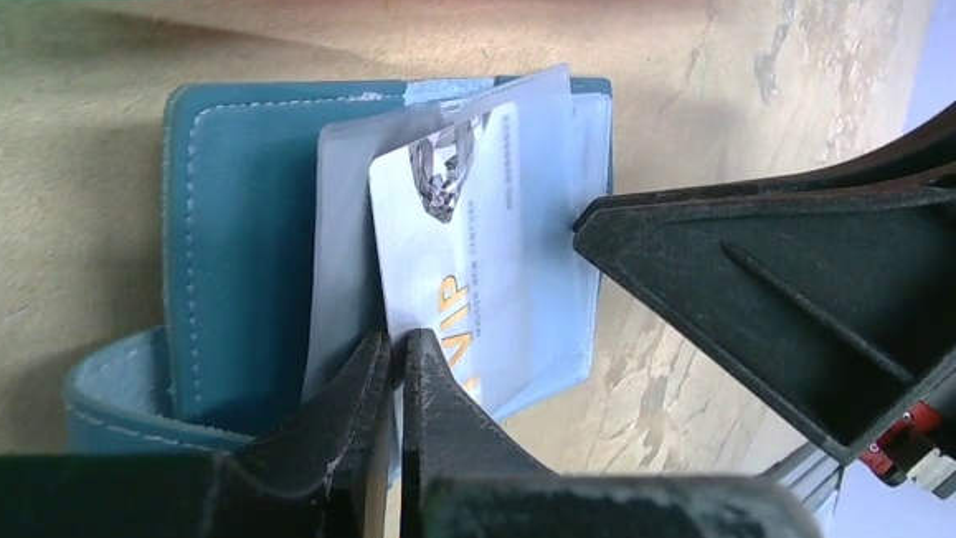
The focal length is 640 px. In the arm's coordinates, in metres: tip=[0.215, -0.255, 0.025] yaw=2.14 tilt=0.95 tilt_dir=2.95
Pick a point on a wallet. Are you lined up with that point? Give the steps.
Wallet: at (208, 380)
Going straight down, the gripper lands at: (357, 328)
Offset right in the picture ≈ -0.045 m
Offset up in the picture ≈ 0.004 m
Picture right, in the arm's axes = (cos(yaw), sin(yaw)) = (cos(2.14), sin(2.14)) = (-0.539, 0.842)
Picture up, in the arm's axes = (-sin(yaw), cos(yaw)) = (-0.842, -0.539)
Move = offset right × picture right + offset up × picture up = -0.045 × (-0.539, 0.842) + 0.004 × (-0.842, -0.539) = (0.021, -0.040) m
New position = tip + move = (0.215, -0.255) + (0.021, -0.040) = (0.236, -0.295) m
Length of the move = √(0.021² + (-0.040)²) = 0.045 m
Lined up (within 0.02 m)? 0.045 ≥ 0.02, so no
